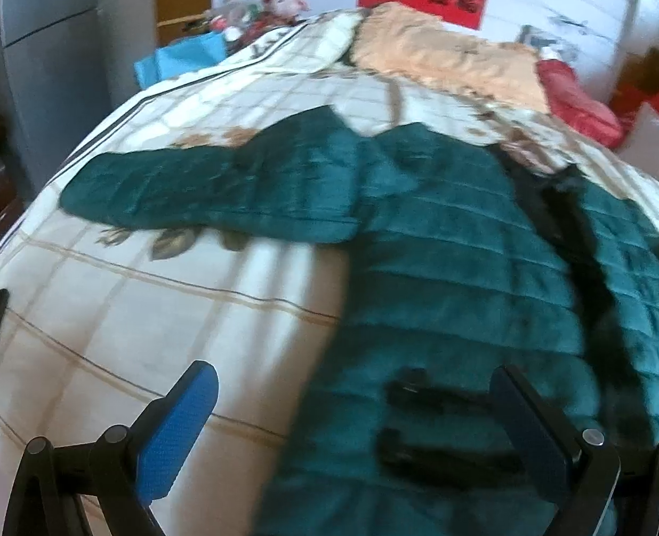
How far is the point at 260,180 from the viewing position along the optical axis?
29.0 cm

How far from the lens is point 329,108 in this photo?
33.2 centimetres

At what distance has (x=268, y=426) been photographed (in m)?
0.189

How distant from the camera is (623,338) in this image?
0.646ft

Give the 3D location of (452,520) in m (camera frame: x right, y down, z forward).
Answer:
(0.061, 0.130, 0.123)

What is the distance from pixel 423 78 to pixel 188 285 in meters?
0.943

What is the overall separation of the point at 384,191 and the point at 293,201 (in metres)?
0.086

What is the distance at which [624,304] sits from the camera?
0.734ft

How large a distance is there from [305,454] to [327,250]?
18.0 cm

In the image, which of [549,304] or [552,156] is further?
[552,156]

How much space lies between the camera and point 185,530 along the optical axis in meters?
0.137

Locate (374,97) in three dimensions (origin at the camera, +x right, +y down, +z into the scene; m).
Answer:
(0.083, -0.336, 0.584)

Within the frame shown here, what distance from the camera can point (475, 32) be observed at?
0.954 meters

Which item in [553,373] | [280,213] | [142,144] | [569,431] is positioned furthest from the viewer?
[142,144]

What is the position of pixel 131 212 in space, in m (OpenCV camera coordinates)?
(-0.211, -0.060, 0.302)

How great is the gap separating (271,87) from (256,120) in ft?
0.624

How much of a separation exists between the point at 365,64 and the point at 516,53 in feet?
2.001

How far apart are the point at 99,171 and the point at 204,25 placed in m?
0.975

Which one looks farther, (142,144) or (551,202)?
(142,144)

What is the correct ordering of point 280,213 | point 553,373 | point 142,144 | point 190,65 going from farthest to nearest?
point 190,65 > point 142,144 > point 280,213 > point 553,373

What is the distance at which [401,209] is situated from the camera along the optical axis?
28.5cm

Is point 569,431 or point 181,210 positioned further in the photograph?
point 181,210

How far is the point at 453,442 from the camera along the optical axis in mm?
157
